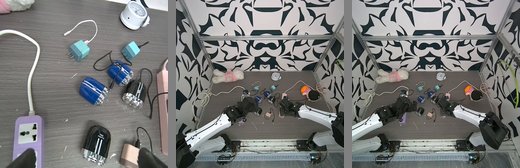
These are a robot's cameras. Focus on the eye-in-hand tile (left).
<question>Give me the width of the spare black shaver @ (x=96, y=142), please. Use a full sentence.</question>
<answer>The true width of the spare black shaver @ (x=96, y=142) is 5.4 centimetres.</answer>
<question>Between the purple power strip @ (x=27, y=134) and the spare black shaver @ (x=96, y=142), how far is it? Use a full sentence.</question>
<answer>Measured point to point, the spare black shaver @ (x=96, y=142) and the purple power strip @ (x=27, y=134) are 13.8 centimetres apart.</answer>
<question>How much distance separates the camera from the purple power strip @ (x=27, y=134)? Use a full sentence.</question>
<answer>From the lens, the purple power strip @ (x=27, y=134) is about 20.9 centimetres away.</answer>
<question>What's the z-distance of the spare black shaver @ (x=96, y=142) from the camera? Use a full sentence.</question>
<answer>In camera coordinates, the spare black shaver @ (x=96, y=142) has a depth of 22.6 centimetres.</answer>
